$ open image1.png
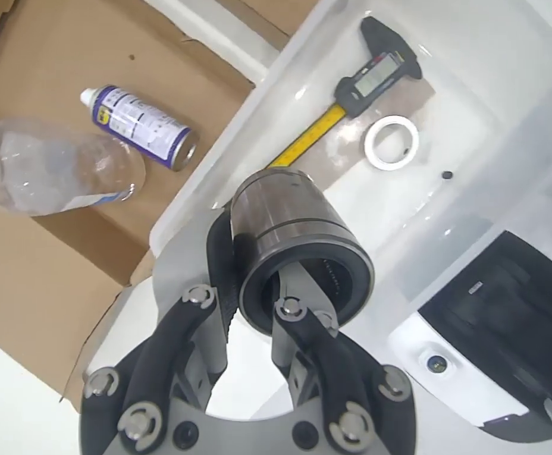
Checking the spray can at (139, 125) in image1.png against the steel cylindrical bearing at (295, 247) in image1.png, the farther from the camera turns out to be the spray can.
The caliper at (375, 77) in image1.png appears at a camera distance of 26cm.
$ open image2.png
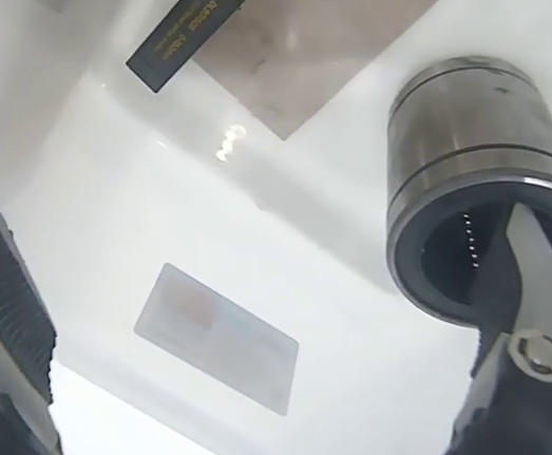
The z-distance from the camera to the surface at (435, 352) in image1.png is 73cm.
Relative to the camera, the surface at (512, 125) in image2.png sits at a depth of 13cm.
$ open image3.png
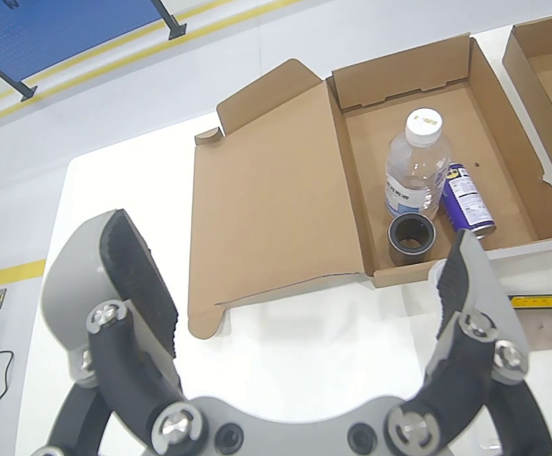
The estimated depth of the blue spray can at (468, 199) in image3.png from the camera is 36cm.
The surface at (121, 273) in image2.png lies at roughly 27cm from the camera.
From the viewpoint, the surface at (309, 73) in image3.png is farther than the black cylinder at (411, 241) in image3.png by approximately 11cm.
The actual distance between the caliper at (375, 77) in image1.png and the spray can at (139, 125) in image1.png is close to 22cm.
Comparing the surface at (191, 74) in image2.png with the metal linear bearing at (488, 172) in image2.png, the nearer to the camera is the metal linear bearing at (488, 172) in image2.png.
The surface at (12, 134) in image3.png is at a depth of 254cm.
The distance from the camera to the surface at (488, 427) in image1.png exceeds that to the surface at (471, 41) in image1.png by 52cm.
